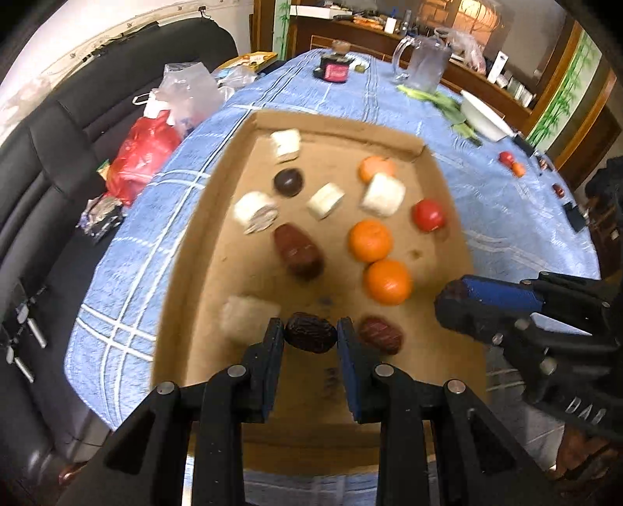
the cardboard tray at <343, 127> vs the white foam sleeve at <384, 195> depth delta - 4.8 centimeters
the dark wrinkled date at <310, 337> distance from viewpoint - 11.4 centimeters
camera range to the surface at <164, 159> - 49.3 centimeters
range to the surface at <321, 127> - 23.6 centimeters
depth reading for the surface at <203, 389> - 7.1 centimeters
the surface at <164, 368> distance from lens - 10.6 centimeters
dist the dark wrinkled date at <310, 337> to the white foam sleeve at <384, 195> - 13.3 centimeters
